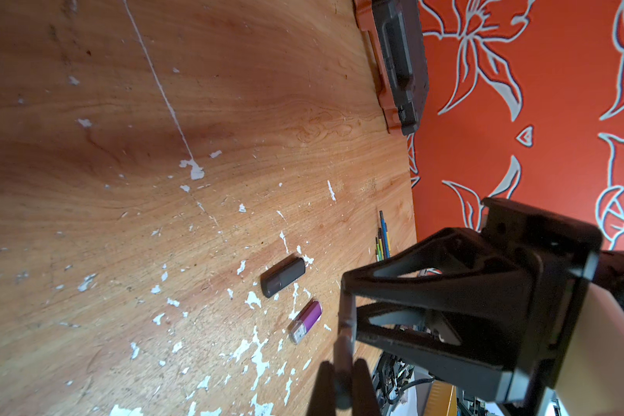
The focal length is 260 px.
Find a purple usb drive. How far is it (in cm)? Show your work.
Position in the image: (311, 313)
Opposite edges: (290, 338), (320, 303)
Apparent size = √((320 - 290)² + (338 - 303)²) = 46 px
Real size ≈ 4.8 cm
Distance = focal length × real size / apparent size = 260 × 4.8 / 46 = 27.1 cm
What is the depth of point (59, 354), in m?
0.122
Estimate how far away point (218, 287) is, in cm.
19.4
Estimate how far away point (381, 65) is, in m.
0.427
